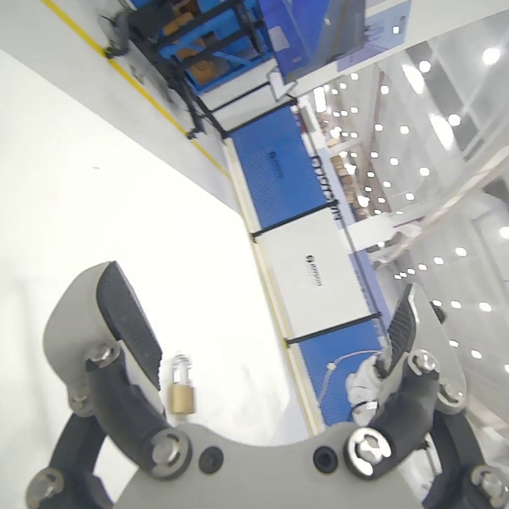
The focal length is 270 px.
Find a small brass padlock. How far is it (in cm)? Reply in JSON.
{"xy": [180, 389], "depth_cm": 35.1}
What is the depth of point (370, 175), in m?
10.207
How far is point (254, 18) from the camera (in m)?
2.008
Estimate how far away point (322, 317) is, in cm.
320.2
